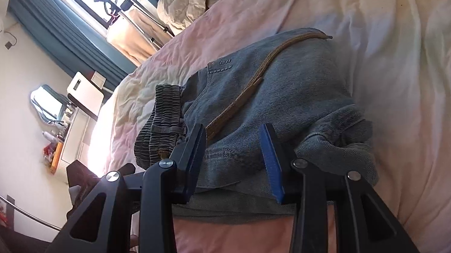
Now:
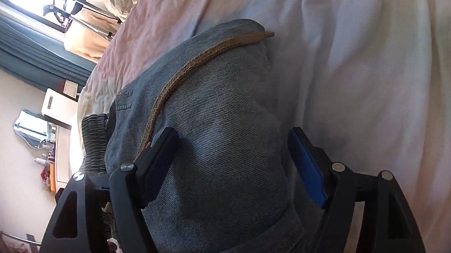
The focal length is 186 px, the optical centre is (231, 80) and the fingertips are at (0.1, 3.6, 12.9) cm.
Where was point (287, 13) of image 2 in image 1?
[340, 30]
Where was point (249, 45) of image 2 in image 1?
[321, 39]
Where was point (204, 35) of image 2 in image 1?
[292, 31]
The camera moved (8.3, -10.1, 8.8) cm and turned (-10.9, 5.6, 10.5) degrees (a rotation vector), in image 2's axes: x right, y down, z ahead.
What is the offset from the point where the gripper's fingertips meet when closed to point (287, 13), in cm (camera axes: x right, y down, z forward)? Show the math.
Match in image 1: (340, 30)
Lens distortion: too large to triangulate
Depth ~ 18.2 cm
Right of the camera ~ 5.9 cm
Down from the camera ~ -7.1 cm
Offset = (right, down, depth) - fingertips = (5.9, -7.1, 18.2) - (0.1, 3.6, 12.9) = (5.8, -10.7, 5.3) cm
If I closed now, would that point be between the fingertips? no
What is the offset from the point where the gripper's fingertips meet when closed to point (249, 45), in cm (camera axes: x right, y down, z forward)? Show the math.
Match in image 1: (321, 39)
Lens distortion: too large to triangulate
Depth ~ 15.1 cm
Right of the camera = (x - centre x) * depth / focal length = (249 - 231) * 15.1 / 186 = 1.5 cm
Down from the camera = (y - centre y) * depth / focal length = (45 - 80) * 15.1 / 186 = -2.8 cm
Offset = (right, down, depth) - fingertips = (1.5, -2.8, 15.1) - (0.1, 3.6, 12.9) = (1.4, -6.4, 2.2) cm
If I closed now, would that point be between the fingertips? no
